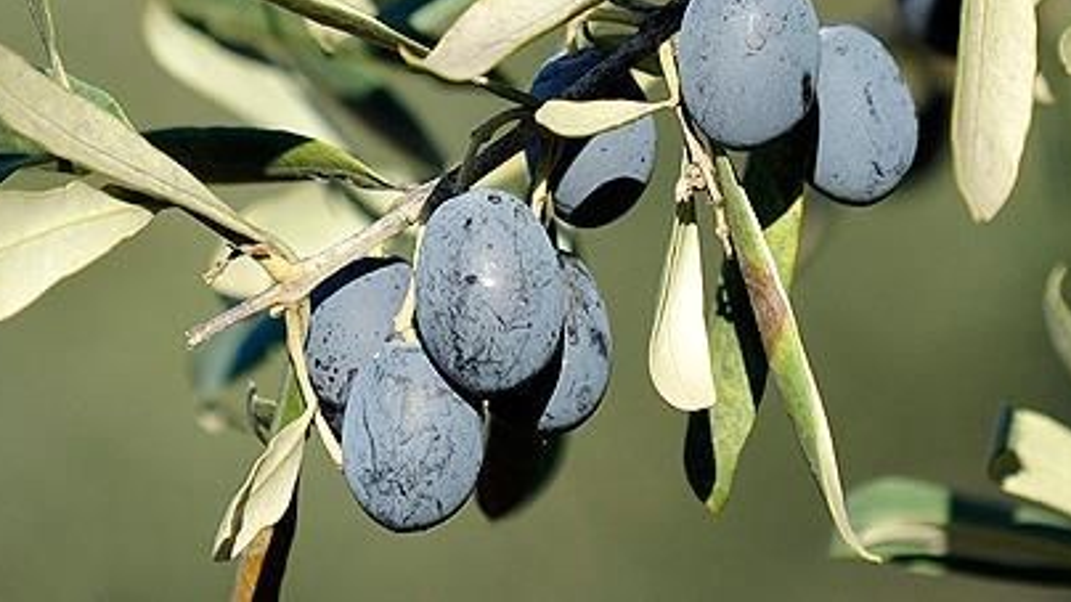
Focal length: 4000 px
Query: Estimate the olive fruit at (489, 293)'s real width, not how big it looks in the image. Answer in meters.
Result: 0.013 m
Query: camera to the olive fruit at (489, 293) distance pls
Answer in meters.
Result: 0.345 m
